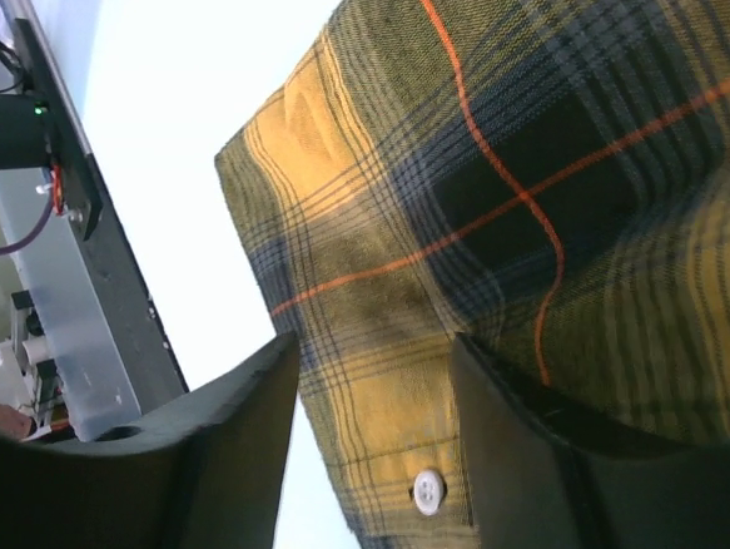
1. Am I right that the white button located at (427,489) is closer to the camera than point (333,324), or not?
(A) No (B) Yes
B
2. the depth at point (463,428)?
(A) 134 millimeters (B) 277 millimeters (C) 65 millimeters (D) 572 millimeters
A
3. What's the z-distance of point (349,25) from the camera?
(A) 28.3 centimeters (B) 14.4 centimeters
B
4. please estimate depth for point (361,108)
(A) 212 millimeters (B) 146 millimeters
B
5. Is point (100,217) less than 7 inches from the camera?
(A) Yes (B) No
B
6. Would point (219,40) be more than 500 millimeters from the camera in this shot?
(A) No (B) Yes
A
